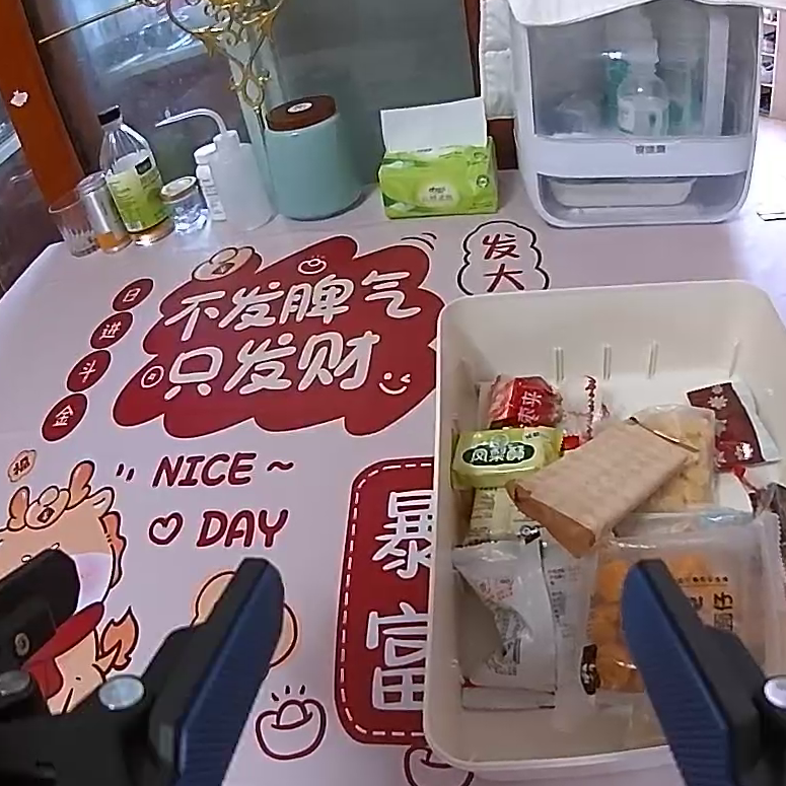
Q: Which of the white bin and the green packet @ (x=446, y=181) is at the front, depth-wise?
A: The white bin.
Q: If you measured the green packet @ (x=446, y=181) with a tape, what would you get along its longest side, in cm? Round it. Write numbers in words.
A: Thirteen centimetres.
